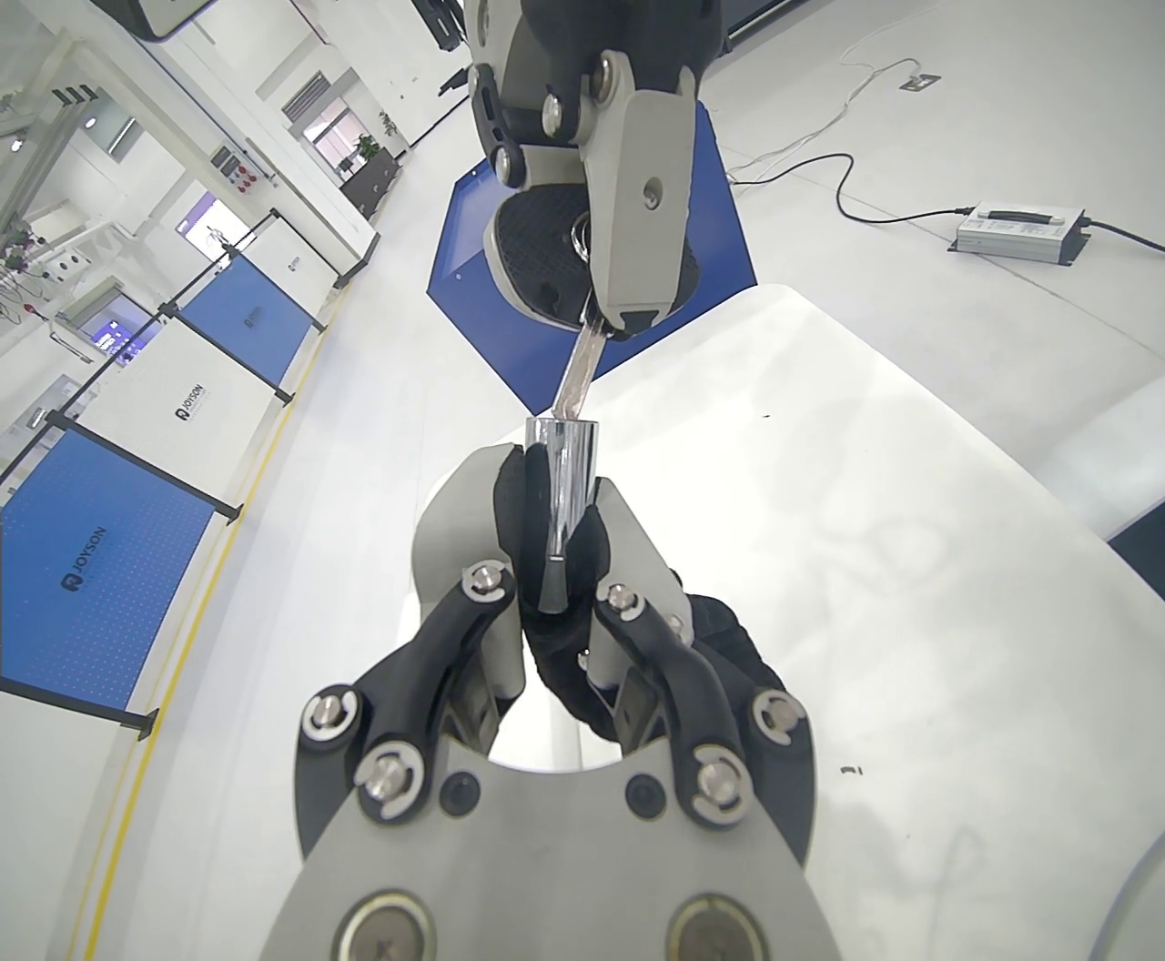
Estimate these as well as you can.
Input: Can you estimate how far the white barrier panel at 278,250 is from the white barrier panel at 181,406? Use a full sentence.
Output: A straight line from the white barrier panel at 181,406 to the white barrier panel at 278,250 would be 2804 mm long.
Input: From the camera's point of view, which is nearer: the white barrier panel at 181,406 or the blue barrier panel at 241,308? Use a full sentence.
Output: Of the white barrier panel at 181,406 and the blue barrier panel at 241,308, the lower depth value goes to the white barrier panel.
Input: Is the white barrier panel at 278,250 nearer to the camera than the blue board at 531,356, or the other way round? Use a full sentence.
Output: In this photo, of the blue board at 531,356 and the white barrier panel at 278,250, the one closer to the camera is the blue board.
